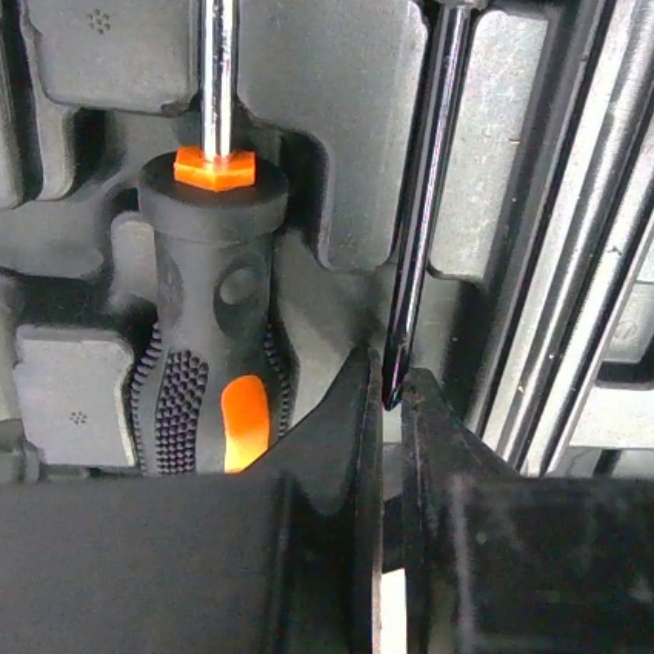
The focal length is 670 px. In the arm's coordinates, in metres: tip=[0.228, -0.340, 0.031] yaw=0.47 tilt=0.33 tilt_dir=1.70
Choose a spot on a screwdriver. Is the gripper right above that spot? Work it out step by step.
Screwdriver: pixel (211, 191)
Spot straight below the gripper: (395, 375)
Offset right in the image ≈ -0.031 m
Offset up in the image ≈ 0.051 m
Image right, in the arm's axes = (cos(yaw), sin(yaw)) = (cos(0.47), sin(0.47)) = (0.892, 0.453)
Image up, in the arm's axes = (-sin(yaw), cos(yaw)) = (-0.453, 0.892)
Move = offset right · image right + offset up · image up = -0.031 · (0.892, 0.453) + 0.051 · (-0.453, 0.892) = (-0.051, 0.031) m
New position = tip + move = (0.228, -0.340) + (-0.051, 0.031) = (0.177, -0.309) m
Length of the move = √((-0.051)² + 0.031²) = 0.060 m
Lined up (within 0.02 m)? 0.060 ≥ 0.02, so no
